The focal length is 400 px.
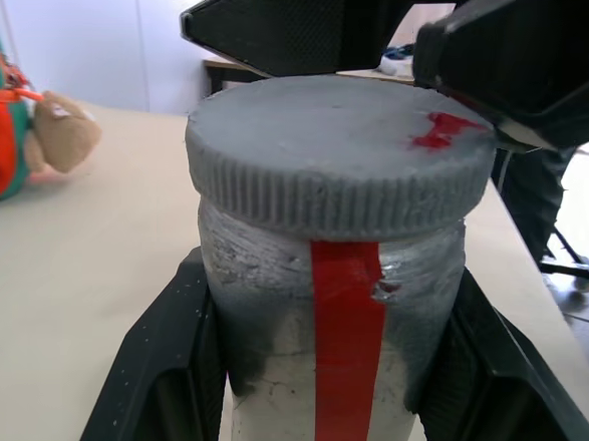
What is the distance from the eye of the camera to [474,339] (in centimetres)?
6.2

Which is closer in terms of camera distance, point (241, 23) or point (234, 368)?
point (234, 368)

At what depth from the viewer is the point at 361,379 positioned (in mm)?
63

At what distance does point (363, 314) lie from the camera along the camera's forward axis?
0.057 meters

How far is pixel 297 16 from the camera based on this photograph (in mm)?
116

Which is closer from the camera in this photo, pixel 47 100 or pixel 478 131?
pixel 478 131

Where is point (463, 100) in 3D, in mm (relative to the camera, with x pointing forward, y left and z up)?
(68, -29, 20)

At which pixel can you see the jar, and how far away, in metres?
(337, 338), 0.059 metres

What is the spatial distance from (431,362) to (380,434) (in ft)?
0.056

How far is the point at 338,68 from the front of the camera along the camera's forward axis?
0.439ft

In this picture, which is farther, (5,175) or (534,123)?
(5,175)

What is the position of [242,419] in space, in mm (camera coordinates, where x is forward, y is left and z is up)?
(80, 11, -41)

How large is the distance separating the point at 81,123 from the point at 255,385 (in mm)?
504

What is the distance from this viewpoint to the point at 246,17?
0.111 meters

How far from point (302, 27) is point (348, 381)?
0.101 m

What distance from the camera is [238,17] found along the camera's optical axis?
11.0 cm

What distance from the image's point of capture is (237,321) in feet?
0.213

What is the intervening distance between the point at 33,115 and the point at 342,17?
471 millimetres
